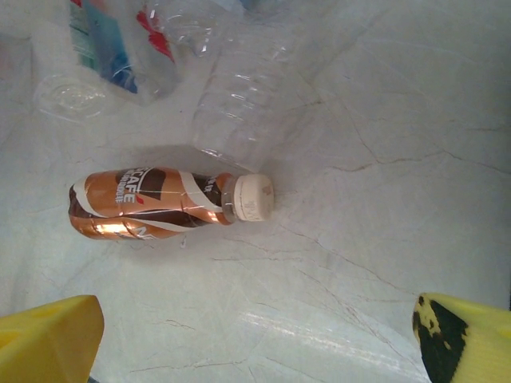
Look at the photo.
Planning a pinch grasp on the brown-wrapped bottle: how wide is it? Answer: Approximately 0.051 m
